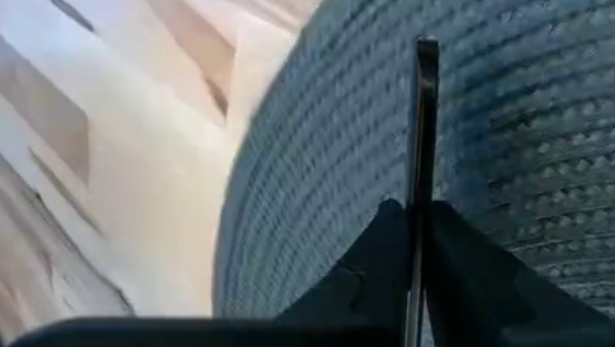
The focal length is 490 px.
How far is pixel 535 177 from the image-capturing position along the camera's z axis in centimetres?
9.3

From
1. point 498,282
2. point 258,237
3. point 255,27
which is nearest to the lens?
point 498,282

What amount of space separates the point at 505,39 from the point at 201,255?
0.152m

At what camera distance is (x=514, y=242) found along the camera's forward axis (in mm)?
100

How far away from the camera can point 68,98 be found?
0.853ft

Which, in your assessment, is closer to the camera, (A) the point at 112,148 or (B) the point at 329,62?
(B) the point at 329,62

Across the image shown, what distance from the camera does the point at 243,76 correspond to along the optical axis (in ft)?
0.504

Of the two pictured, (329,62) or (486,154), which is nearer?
(486,154)

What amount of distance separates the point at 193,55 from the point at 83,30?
0.087 m

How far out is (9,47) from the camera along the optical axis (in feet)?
0.999

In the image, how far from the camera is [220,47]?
15.8 centimetres

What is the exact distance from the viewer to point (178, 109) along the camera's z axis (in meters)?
0.187

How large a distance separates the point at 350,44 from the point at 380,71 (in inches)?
0.44

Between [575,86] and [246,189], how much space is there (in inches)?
4.41

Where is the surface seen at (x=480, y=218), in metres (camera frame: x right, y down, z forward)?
(0.038, 0.010, 0.105)

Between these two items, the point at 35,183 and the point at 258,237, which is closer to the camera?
the point at 258,237

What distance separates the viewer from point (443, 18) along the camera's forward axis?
98 millimetres

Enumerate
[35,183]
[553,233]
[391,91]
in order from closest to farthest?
[553,233], [391,91], [35,183]

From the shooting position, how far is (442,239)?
83mm

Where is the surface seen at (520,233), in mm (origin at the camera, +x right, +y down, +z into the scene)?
(45, 13, 99)

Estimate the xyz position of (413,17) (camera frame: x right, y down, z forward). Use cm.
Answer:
(2.3, -3.4, 10.3)

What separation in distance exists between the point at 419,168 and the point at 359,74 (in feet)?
0.110
